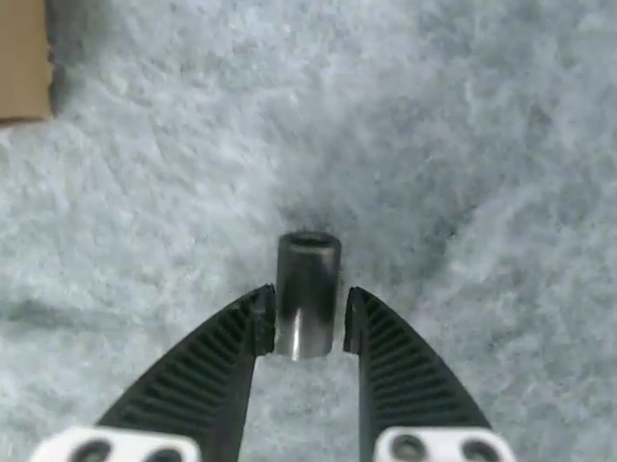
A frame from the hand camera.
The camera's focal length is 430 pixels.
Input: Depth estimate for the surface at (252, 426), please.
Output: 14.8 centimeters
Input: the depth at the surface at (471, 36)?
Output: 11.6 centimeters
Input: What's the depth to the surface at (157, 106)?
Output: 12.2 centimeters
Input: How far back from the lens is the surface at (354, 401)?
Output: 14.5 centimeters
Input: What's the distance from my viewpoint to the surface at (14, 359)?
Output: 14.2 centimeters
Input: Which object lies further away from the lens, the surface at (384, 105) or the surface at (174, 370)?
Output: the surface at (384, 105)
